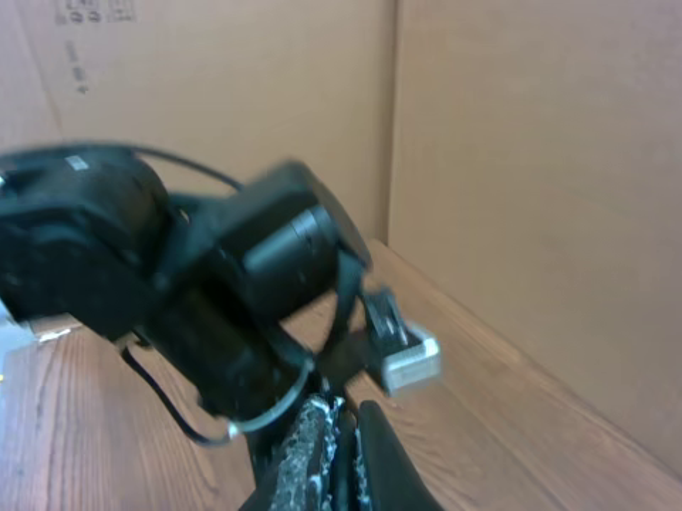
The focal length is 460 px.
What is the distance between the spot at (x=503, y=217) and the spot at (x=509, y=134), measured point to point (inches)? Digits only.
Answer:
5.5
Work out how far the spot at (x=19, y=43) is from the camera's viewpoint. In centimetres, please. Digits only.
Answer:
70.3
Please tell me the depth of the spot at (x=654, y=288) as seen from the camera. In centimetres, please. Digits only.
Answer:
57.0
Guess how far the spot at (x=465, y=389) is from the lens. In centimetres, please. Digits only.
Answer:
74.6
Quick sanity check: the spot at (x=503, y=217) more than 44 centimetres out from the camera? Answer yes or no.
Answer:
Yes.
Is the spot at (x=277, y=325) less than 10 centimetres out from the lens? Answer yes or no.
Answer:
No.
